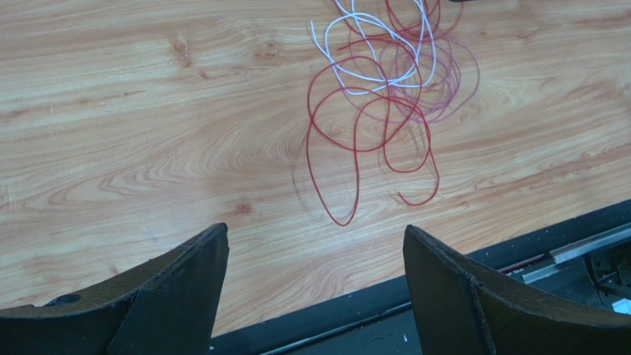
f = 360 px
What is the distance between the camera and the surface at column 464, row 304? The camera is 8.6 centimetres from the surface at column 464, row 304.
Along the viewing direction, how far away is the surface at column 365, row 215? Its depth is about 39.8 centimetres.
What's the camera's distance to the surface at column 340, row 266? Looks like 38.5 centimetres.
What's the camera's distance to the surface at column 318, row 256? The surface at column 318, row 256 sits about 38.1 centimetres away.
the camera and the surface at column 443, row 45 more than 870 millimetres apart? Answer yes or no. No.
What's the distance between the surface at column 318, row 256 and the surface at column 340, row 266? Around 2.7 centimetres.
